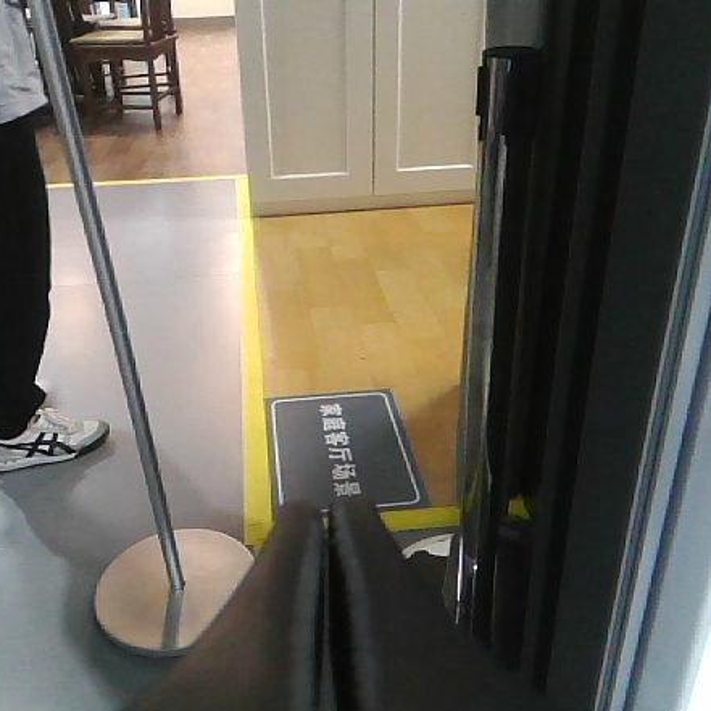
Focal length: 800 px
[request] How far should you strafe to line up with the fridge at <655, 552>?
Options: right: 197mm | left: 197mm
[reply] right: 197mm
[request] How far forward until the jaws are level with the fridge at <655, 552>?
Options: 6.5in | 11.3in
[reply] 11.3in
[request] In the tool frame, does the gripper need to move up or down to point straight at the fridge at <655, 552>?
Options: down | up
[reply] down
